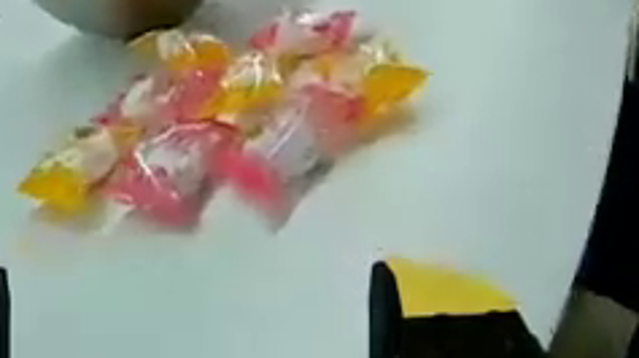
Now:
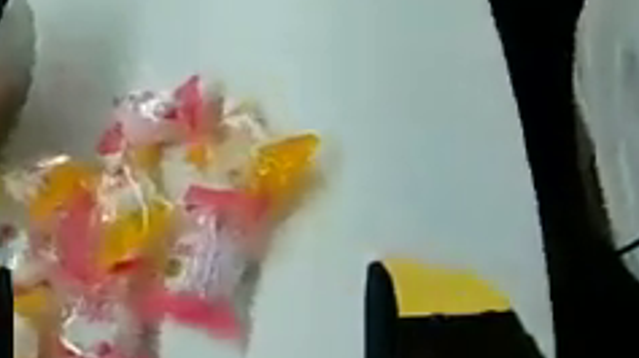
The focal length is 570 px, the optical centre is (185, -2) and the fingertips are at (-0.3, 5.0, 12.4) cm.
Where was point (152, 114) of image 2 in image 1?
[305, 25]
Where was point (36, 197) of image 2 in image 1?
[178, 56]
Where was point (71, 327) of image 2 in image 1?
[150, 147]
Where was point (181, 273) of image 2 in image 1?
[259, 138]
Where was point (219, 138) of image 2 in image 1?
[349, 55]
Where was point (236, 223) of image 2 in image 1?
[324, 114]
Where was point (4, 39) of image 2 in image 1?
out of view
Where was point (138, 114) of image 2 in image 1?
[294, 22]
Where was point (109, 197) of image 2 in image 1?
[235, 70]
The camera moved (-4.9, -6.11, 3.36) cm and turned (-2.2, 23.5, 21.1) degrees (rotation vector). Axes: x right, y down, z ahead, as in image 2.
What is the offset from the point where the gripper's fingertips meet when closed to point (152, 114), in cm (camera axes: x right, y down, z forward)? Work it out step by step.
In image 1: (305, 25)
Lens distortion: small
Corrected for the turn = (305, 25) rotated by (2.2, -23.5, -21.1) degrees = (71, 1)
Parallax in y = 1 - 114 = -113 px
Pixels from centre = 1 - (-2) = 3 px
Depth = (focal length · move down - pixels from centre · move ahead) / parallax = (570 · (-6.11) - 3 · 3.36) / (-113) = (-3482.7 - 10.08) / (-113) = -3492.78 / (-113) = 30.9 cm
Right of the camera = (x - centre x) · depth / focal length = (152 - 185) · 30.9 / 570 = -1.8 cm
Down from the camera = (y - centre y) · depth / focal length = (114 - (-2)) · 30.9 / 570 = 6.3 cm
Offset = (right, down, depth) - fingertips = (-1.8, 6.3, 30.9) - (-0.3, 5.0, 12.4) = (-1.5, 1.3, 18.5) cm
Would closing now pinch that exact spot? no
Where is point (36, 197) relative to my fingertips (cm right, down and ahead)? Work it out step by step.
In image 1: (178, 56)
Lens distortion: too large to triangulate
Depth by eye ≈ 29.1 cm
Right of the camera ≈ -8.2 cm
Down from the camera ≈ 10.9 cm
Offset = (right, down, depth) - fingertips = (-8.2, 10.9, 29.1) - (-0.3, 5.0, 12.4) = (-7.9, 5.9, 16.7) cm
Would closing now pinch that exact spot? no
